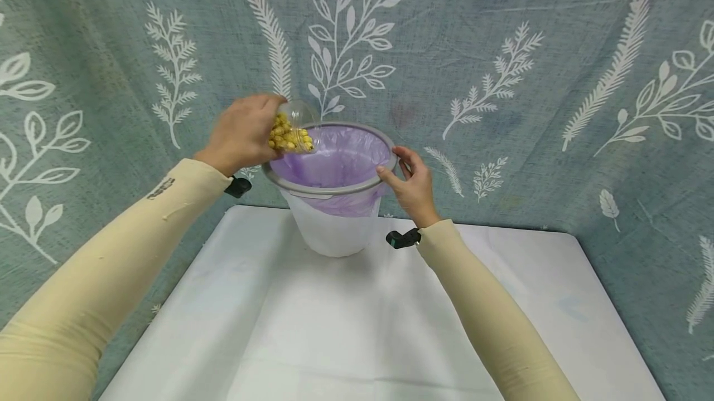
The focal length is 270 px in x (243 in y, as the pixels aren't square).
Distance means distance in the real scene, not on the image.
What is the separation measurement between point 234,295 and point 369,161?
0.46 m

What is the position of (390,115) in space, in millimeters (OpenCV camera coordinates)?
(46, -211, 608)

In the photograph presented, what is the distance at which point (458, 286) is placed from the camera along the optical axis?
0.36 m

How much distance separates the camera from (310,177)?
0.62 meters

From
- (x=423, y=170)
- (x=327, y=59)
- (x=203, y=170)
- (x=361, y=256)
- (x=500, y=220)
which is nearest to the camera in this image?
(x=203, y=170)

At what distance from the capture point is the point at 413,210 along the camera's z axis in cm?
44.4

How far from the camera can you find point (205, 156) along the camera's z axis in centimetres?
35.1

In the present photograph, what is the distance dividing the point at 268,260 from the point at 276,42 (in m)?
0.53

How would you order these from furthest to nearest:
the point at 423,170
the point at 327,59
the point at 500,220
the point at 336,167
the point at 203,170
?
the point at 500,220 → the point at 336,167 → the point at 327,59 → the point at 423,170 → the point at 203,170

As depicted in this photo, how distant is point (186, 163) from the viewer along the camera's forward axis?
0.33m

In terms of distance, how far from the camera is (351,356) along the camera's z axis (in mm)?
530

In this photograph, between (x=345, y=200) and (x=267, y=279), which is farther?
(x=267, y=279)

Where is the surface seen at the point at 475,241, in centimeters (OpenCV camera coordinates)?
(29.2, 12.9, 74.9)

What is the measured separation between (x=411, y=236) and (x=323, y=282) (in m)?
0.30

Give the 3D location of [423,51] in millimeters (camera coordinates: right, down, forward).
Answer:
(100, -311, 509)

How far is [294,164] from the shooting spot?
0.61 meters

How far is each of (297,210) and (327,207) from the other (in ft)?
0.29

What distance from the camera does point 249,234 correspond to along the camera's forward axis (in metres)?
0.74

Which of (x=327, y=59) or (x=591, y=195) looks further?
(x=591, y=195)

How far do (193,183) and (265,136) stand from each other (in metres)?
0.13

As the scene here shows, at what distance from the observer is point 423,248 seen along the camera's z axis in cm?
42.4

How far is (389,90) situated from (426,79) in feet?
0.26
